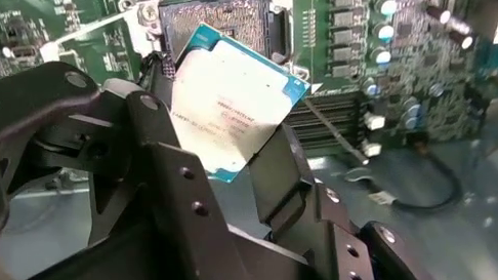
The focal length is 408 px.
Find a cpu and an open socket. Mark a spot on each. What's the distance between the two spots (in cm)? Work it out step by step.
Cpu: at (232, 95), depth ≈ 14.8 cm
Open socket: at (217, 12), depth ≈ 22.3 cm
Gap across the image ≈ 5.3 cm
Depth gap = 22.3 - 14.8 = 7.5 cm
Distance = √(gap across the image² + depth gap²) = √(5.3² + 7.5²) = 9.2 cm
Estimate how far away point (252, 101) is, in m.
0.149
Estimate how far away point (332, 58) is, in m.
0.235
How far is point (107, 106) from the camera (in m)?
0.114
